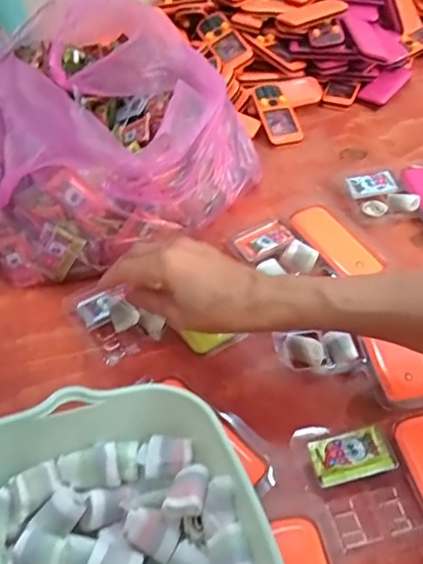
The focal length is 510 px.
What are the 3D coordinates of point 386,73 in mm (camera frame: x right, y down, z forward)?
(254, -304, 727)

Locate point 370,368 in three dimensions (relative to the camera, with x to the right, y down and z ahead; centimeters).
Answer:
(13.0, 7.1, 41.4)

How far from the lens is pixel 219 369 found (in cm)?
42.9

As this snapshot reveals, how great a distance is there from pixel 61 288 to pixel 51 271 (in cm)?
2.3

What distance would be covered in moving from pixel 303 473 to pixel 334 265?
0.21 meters

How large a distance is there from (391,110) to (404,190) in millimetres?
214

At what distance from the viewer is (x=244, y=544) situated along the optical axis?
0.855 ft

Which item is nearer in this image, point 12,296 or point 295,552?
point 295,552

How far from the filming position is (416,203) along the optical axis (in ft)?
1.75

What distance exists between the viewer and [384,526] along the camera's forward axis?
13.52 inches

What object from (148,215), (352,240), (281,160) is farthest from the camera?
(281,160)

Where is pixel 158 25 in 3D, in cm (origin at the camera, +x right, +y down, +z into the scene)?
(-5.6, -26.8, 52.3)

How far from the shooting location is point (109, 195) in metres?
0.46

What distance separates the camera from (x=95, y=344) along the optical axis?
0.45 meters

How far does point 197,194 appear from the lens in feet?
1.57

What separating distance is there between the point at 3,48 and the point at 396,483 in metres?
0.58

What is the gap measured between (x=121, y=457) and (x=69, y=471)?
3.2 centimetres

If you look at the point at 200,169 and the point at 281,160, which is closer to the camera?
the point at 200,169

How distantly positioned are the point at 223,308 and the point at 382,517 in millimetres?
179

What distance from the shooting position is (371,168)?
1.980ft

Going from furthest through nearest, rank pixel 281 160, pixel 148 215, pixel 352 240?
1. pixel 281 160
2. pixel 352 240
3. pixel 148 215

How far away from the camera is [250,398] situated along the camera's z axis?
41.7cm

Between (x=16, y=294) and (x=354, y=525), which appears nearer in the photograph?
(x=354, y=525)
